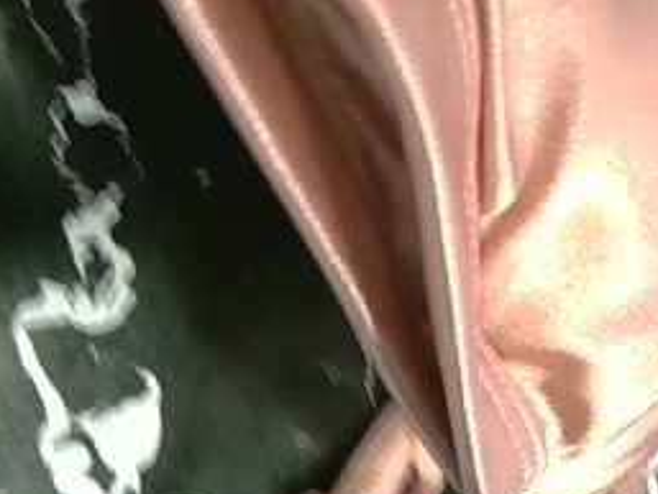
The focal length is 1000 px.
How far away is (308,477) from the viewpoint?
21.8 centimetres

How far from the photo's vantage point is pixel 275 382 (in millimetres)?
204

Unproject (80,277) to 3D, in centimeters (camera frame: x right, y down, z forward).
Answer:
(-3.9, 0.6, 17.2)

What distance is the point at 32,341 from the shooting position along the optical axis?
170 mm

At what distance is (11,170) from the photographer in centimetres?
16.0

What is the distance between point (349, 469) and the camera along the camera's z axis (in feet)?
0.734

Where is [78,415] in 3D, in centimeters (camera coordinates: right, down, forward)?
(-4.3, 3.0, 18.0)

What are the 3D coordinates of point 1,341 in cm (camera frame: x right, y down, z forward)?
(-5.1, 1.6, 16.8)

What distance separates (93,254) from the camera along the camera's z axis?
172 millimetres

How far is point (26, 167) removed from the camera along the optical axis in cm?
16.1

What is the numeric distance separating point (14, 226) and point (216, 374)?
0.161 ft

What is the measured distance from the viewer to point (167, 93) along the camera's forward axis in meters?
0.170

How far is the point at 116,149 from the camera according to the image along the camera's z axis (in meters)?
0.168
